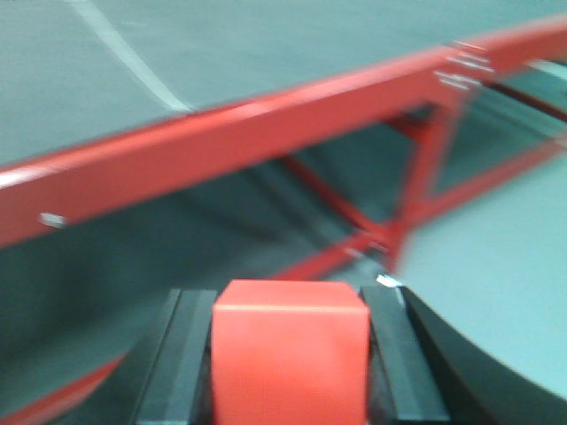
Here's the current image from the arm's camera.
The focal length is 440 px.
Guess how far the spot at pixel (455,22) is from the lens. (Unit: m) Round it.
~1.04 m
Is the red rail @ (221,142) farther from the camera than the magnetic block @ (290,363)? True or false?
True
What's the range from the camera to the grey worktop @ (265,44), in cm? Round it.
~90 cm
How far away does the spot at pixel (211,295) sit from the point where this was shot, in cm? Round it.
~11 cm
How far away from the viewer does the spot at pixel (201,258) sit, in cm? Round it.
~113 cm
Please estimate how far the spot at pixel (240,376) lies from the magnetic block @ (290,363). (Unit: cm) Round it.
~1 cm
